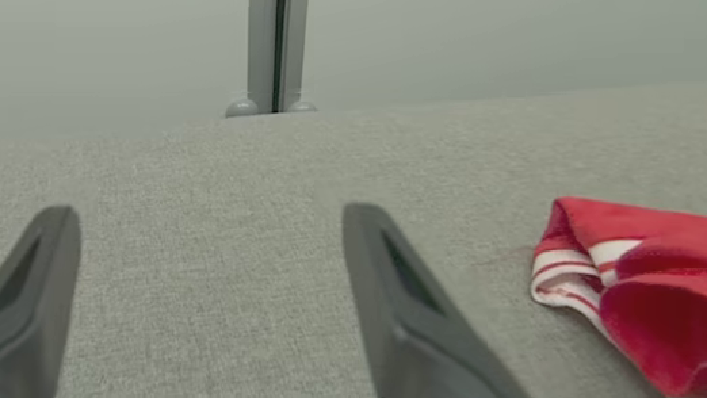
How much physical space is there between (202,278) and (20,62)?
1.739ft

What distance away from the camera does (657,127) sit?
47.7 centimetres

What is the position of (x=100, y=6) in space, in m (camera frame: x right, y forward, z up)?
(-0.269, 0.675, 0.208)

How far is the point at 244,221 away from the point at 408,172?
10.4cm

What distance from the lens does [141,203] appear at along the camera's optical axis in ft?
1.08

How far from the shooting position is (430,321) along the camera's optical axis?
0.276ft

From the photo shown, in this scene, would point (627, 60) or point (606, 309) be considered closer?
point (606, 309)

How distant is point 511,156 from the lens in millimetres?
410

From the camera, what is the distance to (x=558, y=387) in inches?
9.96

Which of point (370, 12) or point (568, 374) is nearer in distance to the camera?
point (568, 374)

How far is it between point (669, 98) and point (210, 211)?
1.240 ft

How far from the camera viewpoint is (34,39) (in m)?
0.67

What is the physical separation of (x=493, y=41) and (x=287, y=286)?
629 millimetres

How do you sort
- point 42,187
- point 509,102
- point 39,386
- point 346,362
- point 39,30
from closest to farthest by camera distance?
point 39,386
point 346,362
point 42,187
point 509,102
point 39,30

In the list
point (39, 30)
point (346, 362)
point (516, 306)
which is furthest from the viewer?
point (39, 30)

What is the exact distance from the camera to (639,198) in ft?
1.23

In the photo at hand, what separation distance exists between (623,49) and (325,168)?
646mm

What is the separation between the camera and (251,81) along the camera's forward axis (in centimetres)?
78.3

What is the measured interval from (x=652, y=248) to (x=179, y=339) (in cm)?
17.4

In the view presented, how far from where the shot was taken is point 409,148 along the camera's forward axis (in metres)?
0.41

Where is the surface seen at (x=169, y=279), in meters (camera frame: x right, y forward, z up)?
(-0.078, 0.278, -0.035)

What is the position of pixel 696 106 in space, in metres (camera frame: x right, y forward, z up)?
(0.243, 0.524, 0.067)
